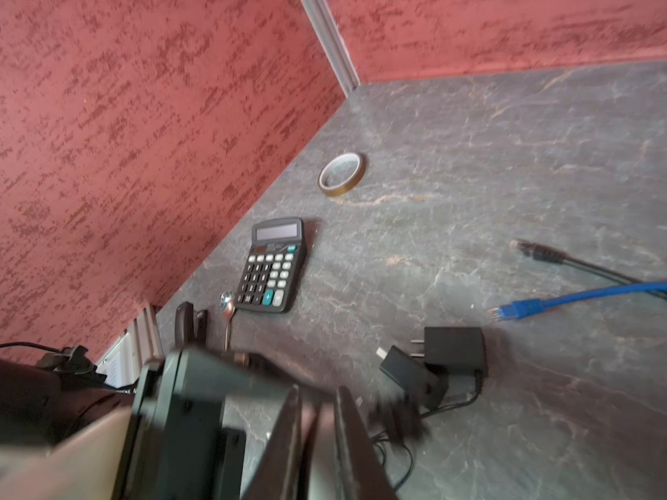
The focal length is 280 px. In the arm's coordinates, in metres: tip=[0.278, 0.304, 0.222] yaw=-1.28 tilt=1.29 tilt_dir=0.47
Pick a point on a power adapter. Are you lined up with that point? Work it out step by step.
Power adapter: at (454, 348)
Spot straight below the gripper: (454, 478)
Gap right in the image ≈ 0.033 m
Gap up in the image ≈ 0.083 m
Image right, in the arm's axes = (cos(yaw), sin(yaw)) = (cos(-1.28), sin(-1.28)) = (0.287, -0.958)
Image up, in the arm's axes = (-sin(yaw), cos(yaw)) = (0.958, 0.287)
Move = gap right · image right + gap up · image up = 0.033 · (0.287, -0.958) + 0.083 · (0.958, 0.287) = (0.089, -0.008) m
Target = tip + move = (0.278, 0.304) + (0.089, -0.008) = (0.367, 0.296) m
Length of the move = √(0.089² + (-0.008)²) = 0.089 m
Lined up (within 0.02 m)? 0.089 ≥ 0.02, so no
